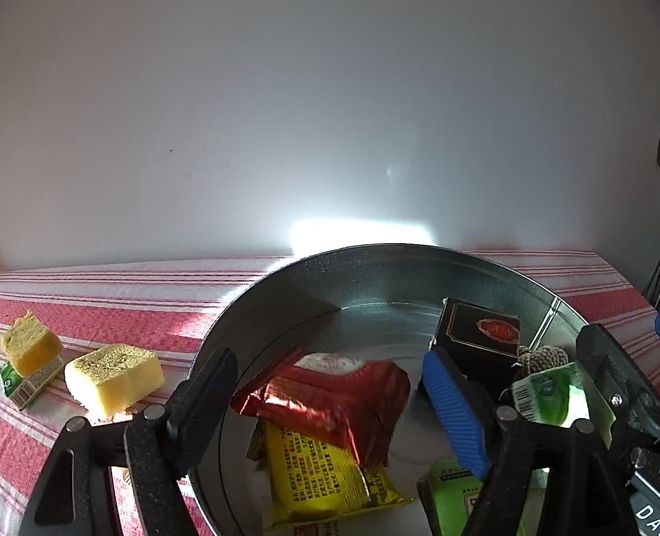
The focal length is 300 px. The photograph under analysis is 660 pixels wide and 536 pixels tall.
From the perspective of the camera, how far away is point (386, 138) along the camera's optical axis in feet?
0.981

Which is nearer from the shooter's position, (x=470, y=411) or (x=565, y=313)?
(x=470, y=411)

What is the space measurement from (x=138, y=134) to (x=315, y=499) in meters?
0.363

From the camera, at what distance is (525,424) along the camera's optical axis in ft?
0.210

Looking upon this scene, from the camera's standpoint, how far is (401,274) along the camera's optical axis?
252 mm

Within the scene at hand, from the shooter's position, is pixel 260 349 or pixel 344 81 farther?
pixel 344 81

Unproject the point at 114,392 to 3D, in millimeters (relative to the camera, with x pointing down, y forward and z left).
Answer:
(76, 137, 132)

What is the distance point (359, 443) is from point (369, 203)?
278 millimetres

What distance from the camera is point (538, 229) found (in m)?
0.379

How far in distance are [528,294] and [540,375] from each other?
8.8 cm

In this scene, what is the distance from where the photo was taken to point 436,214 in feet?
1.158

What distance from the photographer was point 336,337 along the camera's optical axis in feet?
0.788

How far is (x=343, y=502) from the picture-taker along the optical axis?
9.1cm

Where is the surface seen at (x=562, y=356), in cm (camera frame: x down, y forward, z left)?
(6.5, 16.5, -17.2)

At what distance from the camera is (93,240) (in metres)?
0.320

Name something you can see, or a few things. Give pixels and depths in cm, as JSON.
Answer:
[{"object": "red packet", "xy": [325, 398], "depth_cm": 11.1}, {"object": "metal basin", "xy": [374, 268], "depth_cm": 24.8}]

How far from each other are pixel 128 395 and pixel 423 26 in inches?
16.29
